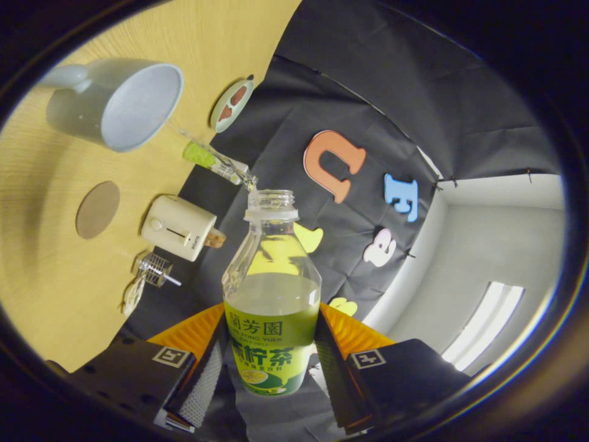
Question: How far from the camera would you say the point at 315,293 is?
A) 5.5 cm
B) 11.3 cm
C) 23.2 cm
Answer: B)

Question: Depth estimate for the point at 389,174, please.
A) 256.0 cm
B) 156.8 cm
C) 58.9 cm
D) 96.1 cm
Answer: D)

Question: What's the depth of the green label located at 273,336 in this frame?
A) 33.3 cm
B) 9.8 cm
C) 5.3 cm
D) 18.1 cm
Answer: B)

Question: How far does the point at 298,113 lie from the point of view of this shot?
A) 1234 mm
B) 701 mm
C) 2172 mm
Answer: B)

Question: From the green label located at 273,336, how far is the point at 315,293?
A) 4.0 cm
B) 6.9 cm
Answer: A)

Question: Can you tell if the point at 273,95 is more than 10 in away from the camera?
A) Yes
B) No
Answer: A)

